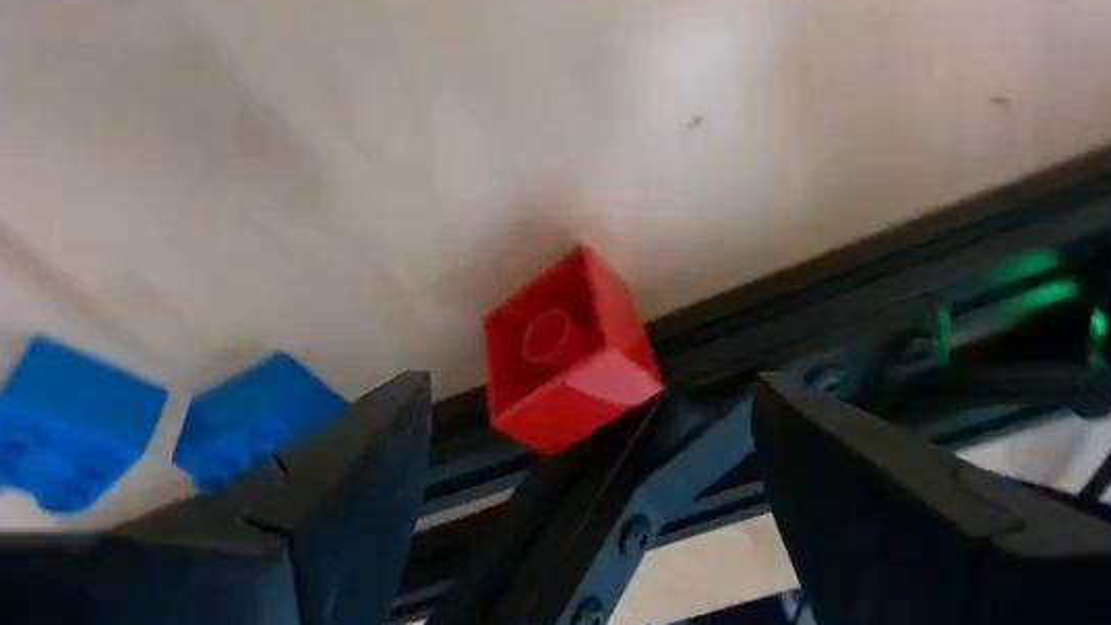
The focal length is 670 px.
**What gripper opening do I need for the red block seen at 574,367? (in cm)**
3.6 cm.

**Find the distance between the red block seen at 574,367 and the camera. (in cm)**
13.1 cm.

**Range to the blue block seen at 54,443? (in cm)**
14.4 cm.

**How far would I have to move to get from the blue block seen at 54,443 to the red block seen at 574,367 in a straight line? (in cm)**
11.3 cm.

